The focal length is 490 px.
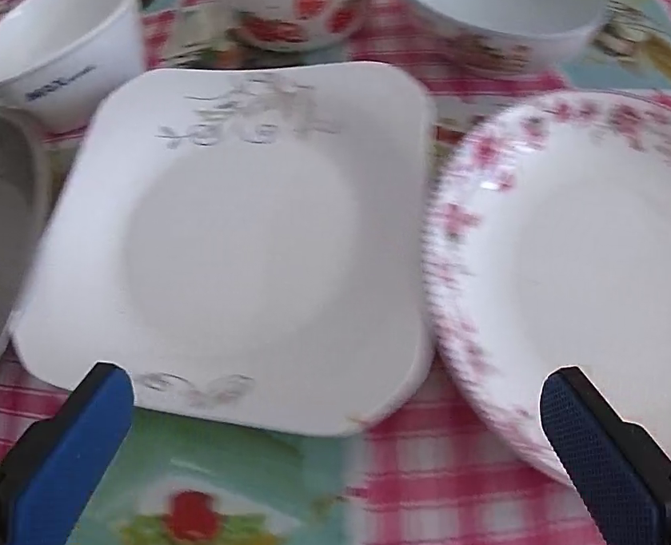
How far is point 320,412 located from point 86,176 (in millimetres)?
158

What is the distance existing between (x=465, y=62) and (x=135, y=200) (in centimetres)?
17.6

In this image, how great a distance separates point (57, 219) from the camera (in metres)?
0.198

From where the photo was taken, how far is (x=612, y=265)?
18.5cm

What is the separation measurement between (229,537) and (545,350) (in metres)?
0.134

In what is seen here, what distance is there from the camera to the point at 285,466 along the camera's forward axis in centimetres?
16.9

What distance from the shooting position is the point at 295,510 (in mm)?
160

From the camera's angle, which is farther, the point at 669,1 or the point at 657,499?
the point at 669,1

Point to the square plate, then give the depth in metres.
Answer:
(236, 243), 0.208 metres

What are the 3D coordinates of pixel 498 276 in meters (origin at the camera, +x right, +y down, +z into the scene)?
(0.064, 0.002, 0.186)

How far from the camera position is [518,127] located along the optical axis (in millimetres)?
199

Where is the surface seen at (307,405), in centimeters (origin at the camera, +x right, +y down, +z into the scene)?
(-0.9, 4.3, 15.5)

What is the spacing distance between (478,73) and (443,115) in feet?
0.096

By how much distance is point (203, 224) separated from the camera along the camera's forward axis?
214 mm

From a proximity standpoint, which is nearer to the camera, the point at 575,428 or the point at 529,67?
the point at 575,428

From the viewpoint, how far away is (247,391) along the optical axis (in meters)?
0.166

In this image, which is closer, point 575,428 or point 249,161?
point 575,428

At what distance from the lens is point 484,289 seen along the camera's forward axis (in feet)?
0.599
